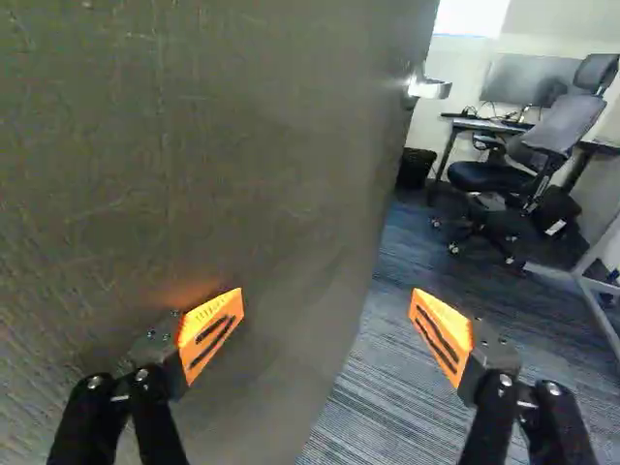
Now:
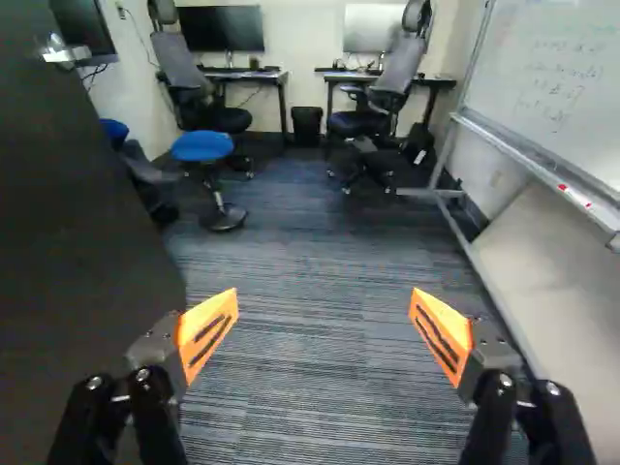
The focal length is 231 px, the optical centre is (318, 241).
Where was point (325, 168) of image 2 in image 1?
[429, 216]
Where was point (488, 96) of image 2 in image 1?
out of view
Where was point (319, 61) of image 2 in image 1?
[447, 106]
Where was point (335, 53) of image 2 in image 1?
[469, 100]
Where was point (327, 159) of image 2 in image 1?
[432, 206]
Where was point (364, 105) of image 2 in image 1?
[498, 158]
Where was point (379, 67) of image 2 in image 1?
[520, 119]
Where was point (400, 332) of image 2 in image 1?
out of view
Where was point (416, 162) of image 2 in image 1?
[548, 232]
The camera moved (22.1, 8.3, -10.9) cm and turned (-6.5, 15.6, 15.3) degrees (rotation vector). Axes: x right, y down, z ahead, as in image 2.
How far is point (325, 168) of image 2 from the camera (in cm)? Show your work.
Match in image 1: (429, 216)
Lens distortion: small
With the camera's turn undone = (429, 216) rotated by (6.5, -15.6, -15.3) degrees = (348, 173)
Disparity in x = 348 - 325 = 23 px
Pixels from centre = 348 - 318 = 30 px
Depth = (focal length * move right - pixels from centre * move ahead) / disparity = (231 * 22.1 - 30 * (-10.9)) / 23 = (5105.1 - (-327)) / 23 = 5432.1 / 23 = 236.2 cm
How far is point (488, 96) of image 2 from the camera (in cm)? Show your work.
Match in image 1: out of view, so can't triangulate
Depth: about 119.8 cm
